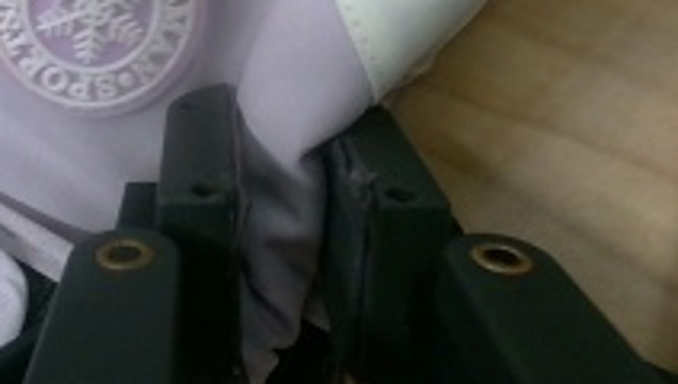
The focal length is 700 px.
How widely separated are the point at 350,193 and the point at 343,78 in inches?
0.65

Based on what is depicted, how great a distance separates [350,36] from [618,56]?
0.058 metres

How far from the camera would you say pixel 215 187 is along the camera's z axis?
7.5cm

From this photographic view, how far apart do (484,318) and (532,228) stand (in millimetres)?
57

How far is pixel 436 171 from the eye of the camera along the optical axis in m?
0.125

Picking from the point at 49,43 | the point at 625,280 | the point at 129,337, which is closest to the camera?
the point at 129,337

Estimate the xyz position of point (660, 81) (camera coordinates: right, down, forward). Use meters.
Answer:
(0.051, -0.019, 0.124)

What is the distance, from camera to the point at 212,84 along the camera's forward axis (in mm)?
94

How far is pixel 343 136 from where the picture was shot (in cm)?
9.2

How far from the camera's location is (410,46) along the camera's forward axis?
3.66 inches

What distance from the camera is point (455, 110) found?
12.8 centimetres

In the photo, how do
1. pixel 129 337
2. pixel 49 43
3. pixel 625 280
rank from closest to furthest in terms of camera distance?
pixel 129 337, pixel 49 43, pixel 625 280

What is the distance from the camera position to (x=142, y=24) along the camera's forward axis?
0.086 metres

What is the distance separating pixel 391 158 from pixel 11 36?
5.1cm

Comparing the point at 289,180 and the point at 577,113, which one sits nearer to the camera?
the point at 289,180

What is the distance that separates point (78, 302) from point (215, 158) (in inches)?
1.02

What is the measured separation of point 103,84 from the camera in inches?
3.43

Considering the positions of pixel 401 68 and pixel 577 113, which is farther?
pixel 577 113

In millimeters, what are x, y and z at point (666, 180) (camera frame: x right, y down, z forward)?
(50, -2, 119)

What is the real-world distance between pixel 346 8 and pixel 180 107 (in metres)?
0.025

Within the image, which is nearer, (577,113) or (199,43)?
(199,43)

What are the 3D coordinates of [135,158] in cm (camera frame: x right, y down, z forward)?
(-2.8, -0.4, 9.2)

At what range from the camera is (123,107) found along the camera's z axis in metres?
0.089
